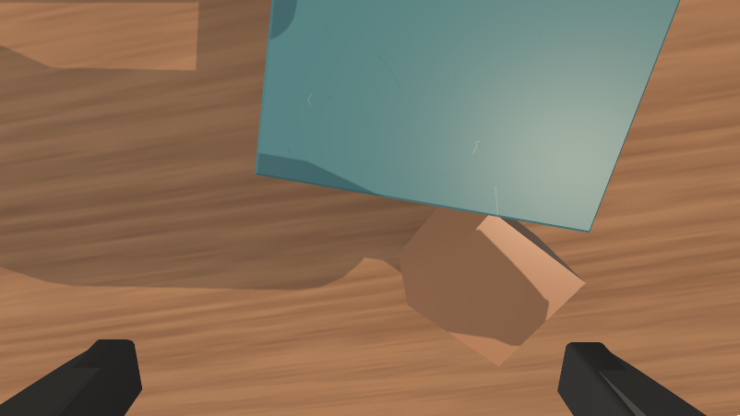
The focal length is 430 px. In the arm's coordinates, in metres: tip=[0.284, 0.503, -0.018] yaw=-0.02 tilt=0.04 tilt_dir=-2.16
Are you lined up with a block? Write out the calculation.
Block: pixel (483, 279)
Going straight down, the gripper lands at: (355, 273)
Error right in the image ~ 0.034 m
Error up in the image ~ 0.016 m
Image right, in the arm's axes = (cos(yaw), sin(yaw)) = (cos(-0.02), sin(-0.02)) = (1.000, -0.020)
Image up, in the arm's axes = (-sin(yaw), cos(yaw)) = (0.020, 1.000)
Move = error right * image right + error up * image up = 0.034 * (1.000, -0.020) + 0.016 * (0.020, 1.000) = (0.034, 0.015) m
New position = tip + move = (0.284, 0.503) + (0.034, 0.015) = (0.318, 0.518) m
Distance to move = sqrt(0.034**2 + 0.015**2) = 0.037 m
Lined up (within 0.02 m)? 0.037 >= 0.02, so no
